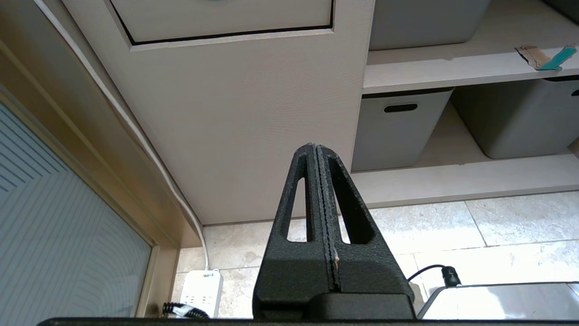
Input: The shelf scrap at (541,56) to the power strip at (199,292), how far, in inches? Tell me briefly.
Output: 34.8 inches
Input: what depth is the shelf scrap at (541,56) at
Give it in inches. Tell me briefly.
Output: It's 23.1 inches away.
Input: Let me know whether the spot at (90,184) is farther from the camera than 31 inches. Answer yes or no.
Output: no
Input: From the camera, how far is the power strip at (199,292), in inches? Tell me briefly.
Output: Maybe 27.3 inches.
Input: Camera distance of the spot at (526,42), in inches? Tell me briefly.
Output: About 24.4 inches from the camera.
